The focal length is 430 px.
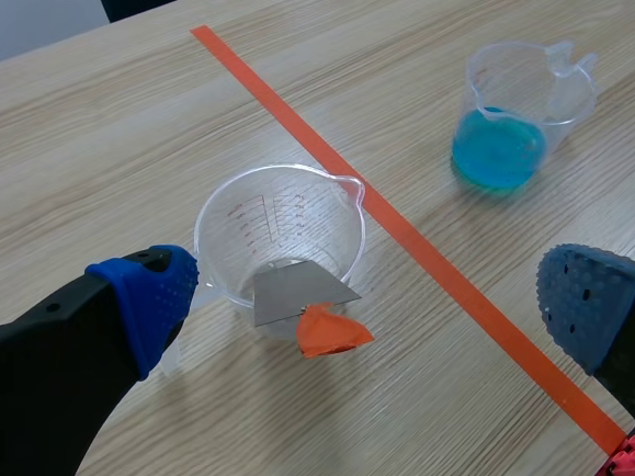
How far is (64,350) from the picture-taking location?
0.245ft

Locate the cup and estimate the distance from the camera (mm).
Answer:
(281,231), 308 mm

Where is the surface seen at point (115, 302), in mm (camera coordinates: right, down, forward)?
(-41, 13, 88)

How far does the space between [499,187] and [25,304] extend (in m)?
0.374

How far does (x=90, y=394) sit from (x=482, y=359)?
26.0cm

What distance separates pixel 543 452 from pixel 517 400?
0.105ft

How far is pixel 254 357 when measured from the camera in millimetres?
287

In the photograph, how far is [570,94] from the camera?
1.077 ft

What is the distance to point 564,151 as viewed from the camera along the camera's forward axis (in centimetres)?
38.8

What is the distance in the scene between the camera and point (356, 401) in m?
0.271

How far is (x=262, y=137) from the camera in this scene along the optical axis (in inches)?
15.60

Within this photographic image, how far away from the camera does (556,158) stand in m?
0.384

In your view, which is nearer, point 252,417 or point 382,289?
point 252,417

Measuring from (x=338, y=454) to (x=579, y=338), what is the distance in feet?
0.655

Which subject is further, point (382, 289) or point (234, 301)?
point (382, 289)

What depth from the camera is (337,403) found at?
271mm

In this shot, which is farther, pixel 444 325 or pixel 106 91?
pixel 106 91

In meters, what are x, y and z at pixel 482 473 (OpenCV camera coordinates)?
(0.098, 0.140, 0.248)
